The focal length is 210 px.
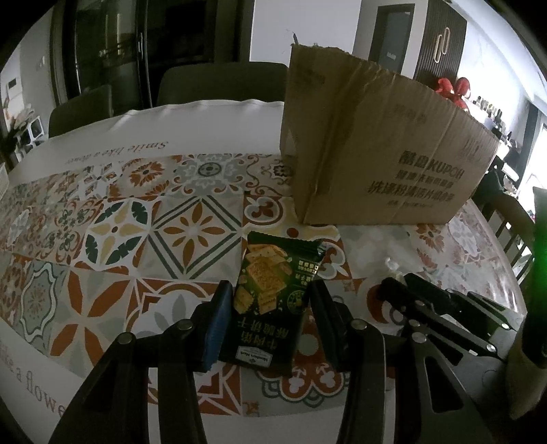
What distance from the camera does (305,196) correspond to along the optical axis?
171mm

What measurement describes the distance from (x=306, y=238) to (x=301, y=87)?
140mm

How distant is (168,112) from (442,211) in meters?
0.57

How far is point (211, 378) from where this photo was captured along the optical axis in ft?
0.35

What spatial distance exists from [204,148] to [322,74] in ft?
0.71

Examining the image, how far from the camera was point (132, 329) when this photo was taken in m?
0.12

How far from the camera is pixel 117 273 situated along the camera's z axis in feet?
0.47

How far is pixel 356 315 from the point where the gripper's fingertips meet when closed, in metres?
0.07

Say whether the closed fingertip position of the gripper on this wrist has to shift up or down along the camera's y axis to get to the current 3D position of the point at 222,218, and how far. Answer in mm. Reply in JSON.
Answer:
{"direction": "up", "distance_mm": 48}

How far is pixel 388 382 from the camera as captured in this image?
10.7 centimetres

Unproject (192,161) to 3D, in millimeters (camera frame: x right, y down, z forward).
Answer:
(-105, -94, 256)

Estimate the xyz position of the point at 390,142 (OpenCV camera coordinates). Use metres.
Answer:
(0.086, -0.065, 0.123)

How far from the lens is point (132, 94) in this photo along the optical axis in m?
1.00

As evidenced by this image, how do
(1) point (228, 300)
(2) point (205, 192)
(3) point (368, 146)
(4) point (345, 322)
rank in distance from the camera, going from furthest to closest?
(2) point (205, 192)
(3) point (368, 146)
(1) point (228, 300)
(4) point (345, 322)

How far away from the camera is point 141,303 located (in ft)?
0.43

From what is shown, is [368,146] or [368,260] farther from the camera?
[368,260]

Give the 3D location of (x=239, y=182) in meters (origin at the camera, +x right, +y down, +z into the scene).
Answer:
(-0.036, -0.056, 0.232)

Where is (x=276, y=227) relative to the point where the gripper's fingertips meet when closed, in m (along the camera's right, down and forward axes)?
(0.005, -0.039, 0.063)

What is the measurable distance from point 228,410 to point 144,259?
0.14 metres

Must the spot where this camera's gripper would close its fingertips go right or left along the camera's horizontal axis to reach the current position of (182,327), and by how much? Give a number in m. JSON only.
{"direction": "left", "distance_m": 0.035}

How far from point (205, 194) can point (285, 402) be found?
20.4cm

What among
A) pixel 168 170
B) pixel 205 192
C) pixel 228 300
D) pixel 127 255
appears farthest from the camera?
pixel 168 170

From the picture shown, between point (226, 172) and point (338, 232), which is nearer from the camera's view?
point (338, 232)

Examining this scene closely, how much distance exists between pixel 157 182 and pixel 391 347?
10.55 inches

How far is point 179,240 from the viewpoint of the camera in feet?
0.57

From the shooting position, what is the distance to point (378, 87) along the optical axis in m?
0.09

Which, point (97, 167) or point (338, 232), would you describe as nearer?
point (338, 232)
